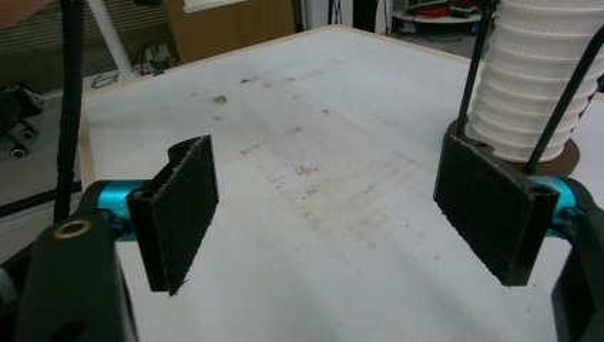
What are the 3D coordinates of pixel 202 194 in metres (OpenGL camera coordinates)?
(-0.032, -0.008, -0.099)

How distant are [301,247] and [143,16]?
256.2 centimetres

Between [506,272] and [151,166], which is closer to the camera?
[506,272]

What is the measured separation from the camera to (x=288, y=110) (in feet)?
1.290

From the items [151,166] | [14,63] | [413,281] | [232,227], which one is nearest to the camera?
[413,281]

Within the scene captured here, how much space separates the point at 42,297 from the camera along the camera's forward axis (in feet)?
0.162

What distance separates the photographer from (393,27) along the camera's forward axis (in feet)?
9.044

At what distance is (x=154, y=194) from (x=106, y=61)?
2.585 metres

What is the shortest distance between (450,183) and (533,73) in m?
0.181

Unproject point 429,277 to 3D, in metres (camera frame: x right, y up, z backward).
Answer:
(0.081, -0.068, -0.197)

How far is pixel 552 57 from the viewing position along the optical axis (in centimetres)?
20.7

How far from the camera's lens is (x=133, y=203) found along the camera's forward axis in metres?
0.069

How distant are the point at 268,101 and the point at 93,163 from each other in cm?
21.7

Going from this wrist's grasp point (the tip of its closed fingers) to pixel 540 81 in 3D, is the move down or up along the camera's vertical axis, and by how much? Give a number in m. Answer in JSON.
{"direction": "up", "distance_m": 0.069}

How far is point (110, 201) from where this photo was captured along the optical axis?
80mm

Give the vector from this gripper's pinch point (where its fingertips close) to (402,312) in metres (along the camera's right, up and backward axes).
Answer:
(0.050, -0.077, -0.068)

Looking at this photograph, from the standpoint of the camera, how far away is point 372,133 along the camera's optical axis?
0.335 m

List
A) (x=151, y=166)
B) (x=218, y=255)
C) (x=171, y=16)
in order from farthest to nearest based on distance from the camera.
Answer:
(x=171, y=16) > (x=151, y=166) > (x=218, y=255)

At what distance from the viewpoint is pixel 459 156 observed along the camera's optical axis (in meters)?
0.095

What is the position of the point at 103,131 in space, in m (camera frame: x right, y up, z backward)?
(-0.253, 0.049, -0.392)

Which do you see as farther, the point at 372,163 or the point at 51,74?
the point at 51,74

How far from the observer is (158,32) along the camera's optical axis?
2287 mm

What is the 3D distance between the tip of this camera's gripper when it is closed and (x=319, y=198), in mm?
150

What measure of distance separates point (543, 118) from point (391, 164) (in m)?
0.120

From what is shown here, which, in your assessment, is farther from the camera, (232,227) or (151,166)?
(151,166)

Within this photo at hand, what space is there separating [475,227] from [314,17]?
6.827 ft

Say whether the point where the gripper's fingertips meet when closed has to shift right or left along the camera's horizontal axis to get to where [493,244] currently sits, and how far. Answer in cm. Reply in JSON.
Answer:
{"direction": "right", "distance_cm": 4.1}
